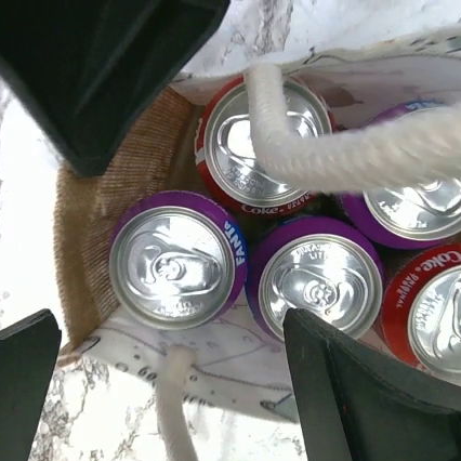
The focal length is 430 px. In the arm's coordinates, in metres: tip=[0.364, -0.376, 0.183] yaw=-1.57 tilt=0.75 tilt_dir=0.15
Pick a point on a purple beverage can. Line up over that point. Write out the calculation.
Purple beverage can: at (178, 265)
Spot straight below the gripper: (184, 297)
Error right in the picture ≈ -0.003 m
Error up in the picture ≈ 0.014 m
Picture right, in the arm's axes = (cos(yaw), sin(yaw)) = (cos(-1.57), sin(-1.57)) = (0.001, -1.000)
Picture up, in the arm's axes = (-sin(yaw), cos(yaw)) = (1.000, 0.001)
Move = error right × picture right + error up × picture up = -0.003 × (0.001, -1.000) + 0.014 × (1.000, 0.001) = (0.014, 0.003) m
Target = tip + move = (0.364, -0.376) + (0.014, 0.003) = (0.378, -0.373) m
Length of the move = √(0.014² + 0.003²) = 0.014 m
Lined up already (within 0.02 m)? 0.014 < 0.02, so yes
